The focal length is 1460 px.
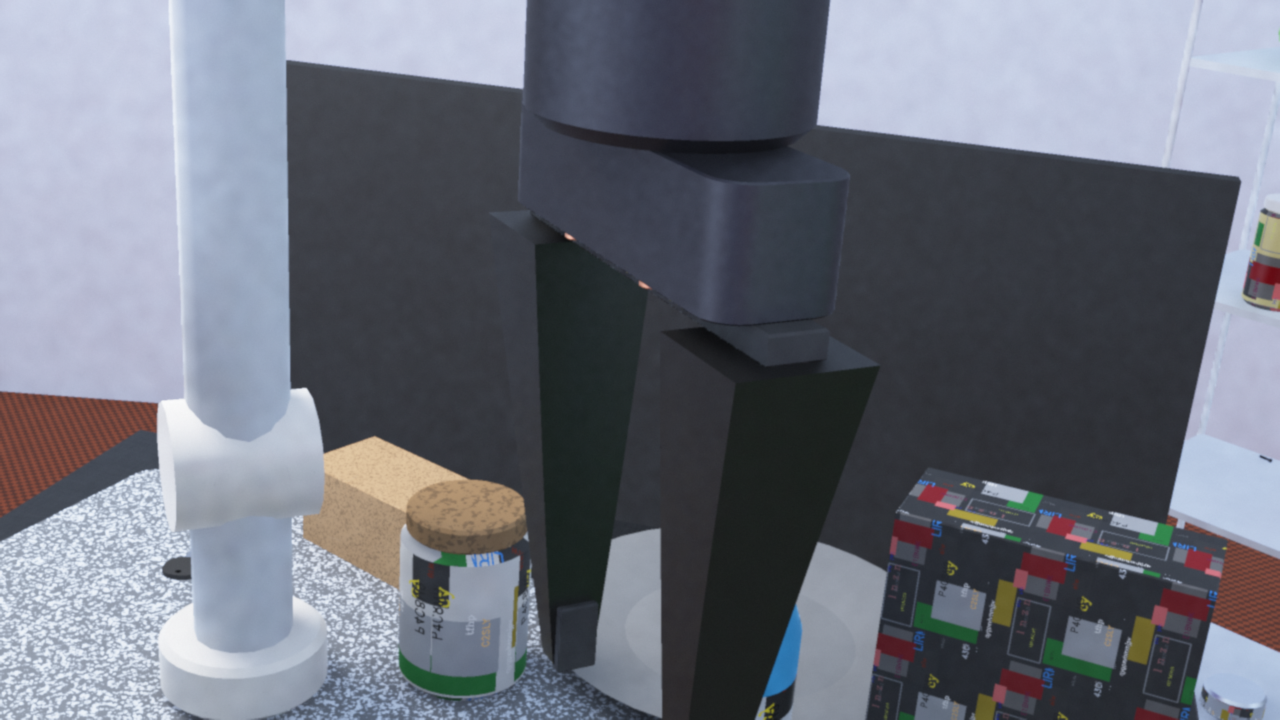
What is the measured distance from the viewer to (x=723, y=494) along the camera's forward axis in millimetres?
254

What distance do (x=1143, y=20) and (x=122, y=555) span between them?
9.163ft

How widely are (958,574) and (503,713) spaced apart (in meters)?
0.298

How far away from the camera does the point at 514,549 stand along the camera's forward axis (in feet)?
2.734

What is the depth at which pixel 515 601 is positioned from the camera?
0.842m

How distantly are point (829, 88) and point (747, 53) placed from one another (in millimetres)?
3094

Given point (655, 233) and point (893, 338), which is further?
point (893, 338)

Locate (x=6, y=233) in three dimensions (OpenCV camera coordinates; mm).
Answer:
(-1485, -297, 3427)

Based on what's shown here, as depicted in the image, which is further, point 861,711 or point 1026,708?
point 861,711

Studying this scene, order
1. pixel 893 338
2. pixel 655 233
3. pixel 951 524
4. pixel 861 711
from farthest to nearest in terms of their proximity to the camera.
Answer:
pixel 893 338 > pixel 861 711 > pixel 951 524 > pixel 655 233

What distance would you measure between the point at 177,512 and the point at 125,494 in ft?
1.077

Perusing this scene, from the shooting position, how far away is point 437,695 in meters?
0.847

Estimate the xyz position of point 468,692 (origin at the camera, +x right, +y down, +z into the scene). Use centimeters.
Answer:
(-9.9, 19.2, 84.6)

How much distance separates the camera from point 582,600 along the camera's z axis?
349 mm

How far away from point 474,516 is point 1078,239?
0.603 meters

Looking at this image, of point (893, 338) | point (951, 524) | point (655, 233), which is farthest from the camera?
point (893, 338)

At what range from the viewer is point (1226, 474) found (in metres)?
2.102

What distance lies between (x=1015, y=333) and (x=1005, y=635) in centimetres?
58.1

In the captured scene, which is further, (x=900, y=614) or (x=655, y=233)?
(x=900, y=614)

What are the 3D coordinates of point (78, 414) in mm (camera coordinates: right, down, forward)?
(-1333, 129, 3471)

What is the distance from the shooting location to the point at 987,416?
125.4 centimetres

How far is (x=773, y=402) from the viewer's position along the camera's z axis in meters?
0.247

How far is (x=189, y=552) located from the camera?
0.989m
